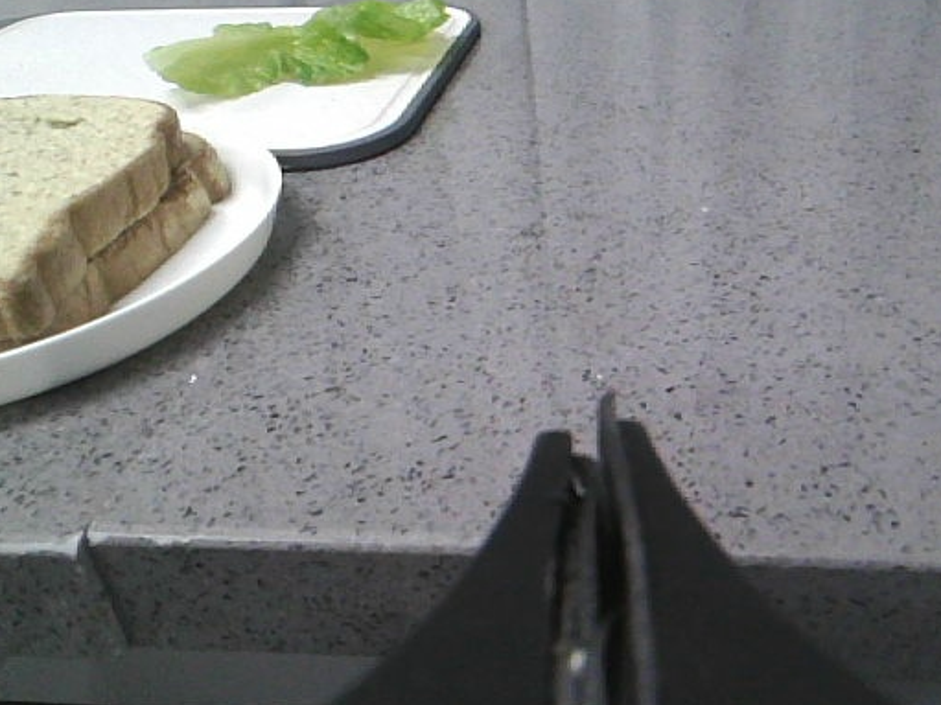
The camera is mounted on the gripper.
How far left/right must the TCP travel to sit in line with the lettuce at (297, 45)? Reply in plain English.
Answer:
About 15.0 centimeters left, I think.
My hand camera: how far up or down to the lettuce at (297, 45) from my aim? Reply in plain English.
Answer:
Roughly 0.5 centimeters up.
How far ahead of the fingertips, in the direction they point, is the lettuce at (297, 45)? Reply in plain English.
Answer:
About 37.9 centimeters.
